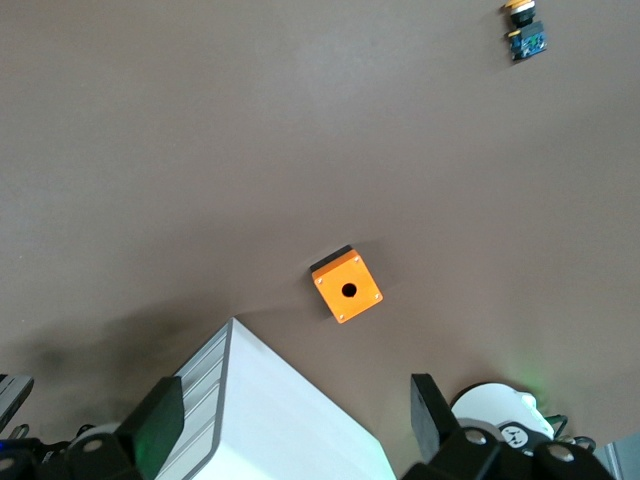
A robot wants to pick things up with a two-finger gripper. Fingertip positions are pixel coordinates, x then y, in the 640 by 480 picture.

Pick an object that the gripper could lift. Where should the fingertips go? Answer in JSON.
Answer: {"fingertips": [[318, 297], [372, 267]]}

